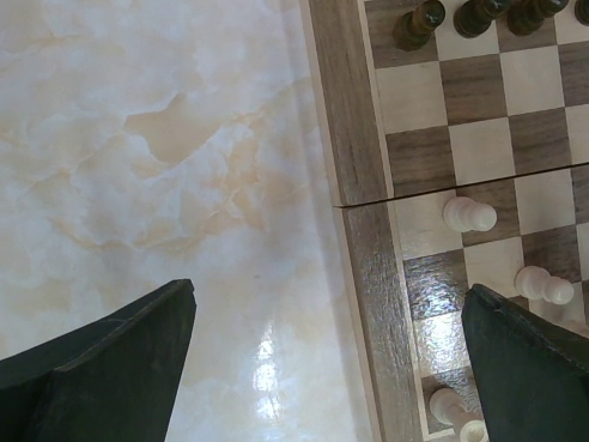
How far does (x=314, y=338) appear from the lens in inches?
9.46

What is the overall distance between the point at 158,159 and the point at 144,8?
6.9 centimetres

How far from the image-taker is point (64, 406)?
0.263 ft

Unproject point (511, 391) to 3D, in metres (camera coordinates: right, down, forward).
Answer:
(0.051, 0.040, 0.104)

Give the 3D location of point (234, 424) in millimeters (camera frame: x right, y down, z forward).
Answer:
(-31, 105, 239)

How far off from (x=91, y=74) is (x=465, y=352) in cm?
22.1

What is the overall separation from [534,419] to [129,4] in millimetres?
228

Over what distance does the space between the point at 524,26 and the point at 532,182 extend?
72 mm

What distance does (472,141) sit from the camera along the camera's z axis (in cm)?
21.6

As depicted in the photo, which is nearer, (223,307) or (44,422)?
(44,422)

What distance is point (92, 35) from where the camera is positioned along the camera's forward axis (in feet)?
0.723

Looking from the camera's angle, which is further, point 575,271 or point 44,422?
point 575,271

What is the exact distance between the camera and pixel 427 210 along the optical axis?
216mm

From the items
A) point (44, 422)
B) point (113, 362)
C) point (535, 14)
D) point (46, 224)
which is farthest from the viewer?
point (46, 224)

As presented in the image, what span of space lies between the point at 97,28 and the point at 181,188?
8.1 centimetres

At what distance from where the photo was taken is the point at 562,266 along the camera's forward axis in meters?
0.225

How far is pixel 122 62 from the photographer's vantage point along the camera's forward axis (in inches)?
8.75

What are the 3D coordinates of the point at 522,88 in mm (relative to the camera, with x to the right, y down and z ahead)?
(109, -63, 217)

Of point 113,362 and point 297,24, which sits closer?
point 113,362

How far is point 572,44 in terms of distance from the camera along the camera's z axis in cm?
21.9

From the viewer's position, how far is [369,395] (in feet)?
0.761

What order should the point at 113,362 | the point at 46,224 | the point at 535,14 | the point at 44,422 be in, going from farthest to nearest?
1. the point at 46,224
2. the point at 535,14
3. the point at 113,362
4. the point at 44,422

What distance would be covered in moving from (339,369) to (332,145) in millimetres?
117
